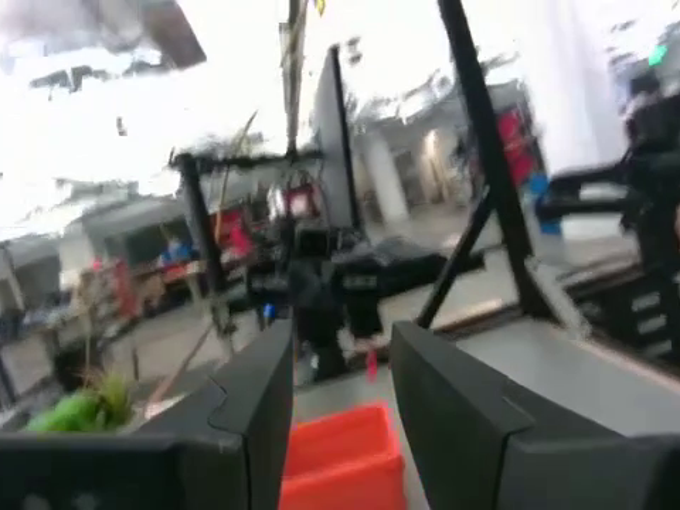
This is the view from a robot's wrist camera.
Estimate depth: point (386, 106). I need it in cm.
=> 391.3 centimeters
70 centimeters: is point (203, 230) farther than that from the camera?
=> yes
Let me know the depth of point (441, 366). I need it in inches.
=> 3.2 inches
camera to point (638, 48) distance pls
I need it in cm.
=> 349.3 centimeters
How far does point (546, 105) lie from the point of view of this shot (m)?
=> 3.873 meters
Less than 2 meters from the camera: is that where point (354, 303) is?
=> yes
